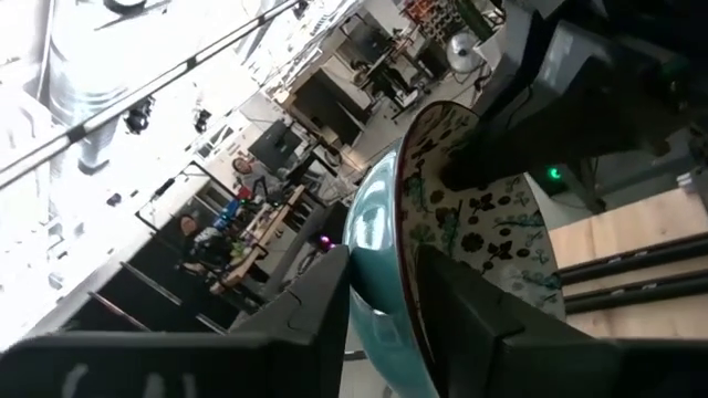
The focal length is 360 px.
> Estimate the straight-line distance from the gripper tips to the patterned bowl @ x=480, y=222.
Around 0.074 metres to the patterned bowl.
